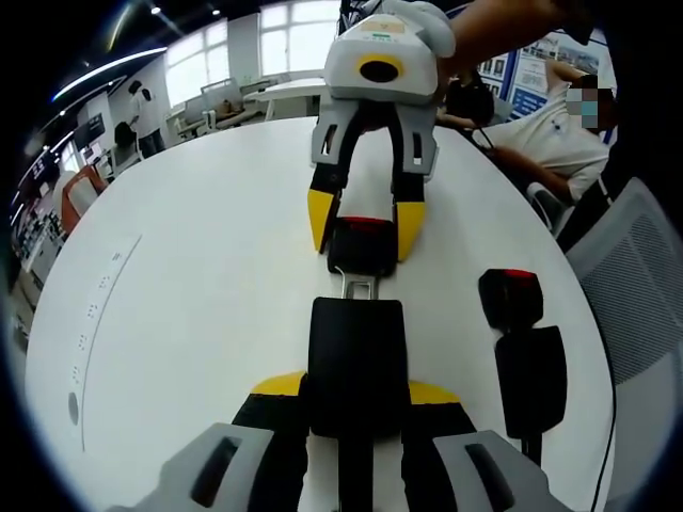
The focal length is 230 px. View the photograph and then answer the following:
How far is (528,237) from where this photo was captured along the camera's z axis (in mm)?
217

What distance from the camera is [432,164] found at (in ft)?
0.492

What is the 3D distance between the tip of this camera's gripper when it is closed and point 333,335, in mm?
33

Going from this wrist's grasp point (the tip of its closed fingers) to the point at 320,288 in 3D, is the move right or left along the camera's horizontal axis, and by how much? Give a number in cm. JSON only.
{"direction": "left", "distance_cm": 2.5}

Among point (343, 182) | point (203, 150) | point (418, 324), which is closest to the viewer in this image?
point (418, 324)

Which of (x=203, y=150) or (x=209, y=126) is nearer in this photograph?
(x=203, y=150)

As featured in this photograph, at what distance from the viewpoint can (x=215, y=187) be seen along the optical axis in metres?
0.246

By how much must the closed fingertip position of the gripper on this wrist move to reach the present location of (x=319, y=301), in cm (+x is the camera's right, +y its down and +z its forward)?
(-2.0, -4.5, 0.3)

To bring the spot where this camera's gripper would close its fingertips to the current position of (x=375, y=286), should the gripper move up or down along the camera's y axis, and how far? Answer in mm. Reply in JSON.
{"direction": "up", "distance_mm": 51}

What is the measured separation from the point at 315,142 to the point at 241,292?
12.9cm

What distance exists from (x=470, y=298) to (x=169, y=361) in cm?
22.9

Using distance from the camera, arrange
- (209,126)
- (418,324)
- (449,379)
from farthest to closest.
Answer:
(209,126)
(418,324)
(449,379)

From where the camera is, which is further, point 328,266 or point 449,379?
point 328,266

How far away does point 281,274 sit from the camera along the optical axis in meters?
0.164

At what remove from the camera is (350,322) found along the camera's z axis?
0.365 feet

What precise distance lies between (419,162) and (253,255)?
15.1 cm

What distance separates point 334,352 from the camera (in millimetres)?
103

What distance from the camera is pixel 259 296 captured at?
151 mm

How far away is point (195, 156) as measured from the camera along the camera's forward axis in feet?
1.096

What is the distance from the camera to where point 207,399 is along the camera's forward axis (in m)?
0.103

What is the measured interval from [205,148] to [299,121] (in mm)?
233

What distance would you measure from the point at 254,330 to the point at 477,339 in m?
0.152

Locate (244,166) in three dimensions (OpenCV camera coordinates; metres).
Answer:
(-0.157, -0.161, 0.280)

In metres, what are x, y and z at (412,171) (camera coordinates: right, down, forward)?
(0.045, -0.078, 0.152)

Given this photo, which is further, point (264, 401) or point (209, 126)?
point (209, 126)

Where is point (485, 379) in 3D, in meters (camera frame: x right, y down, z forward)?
(0.088, 0.068, 0.120)

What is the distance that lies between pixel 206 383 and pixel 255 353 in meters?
0.040
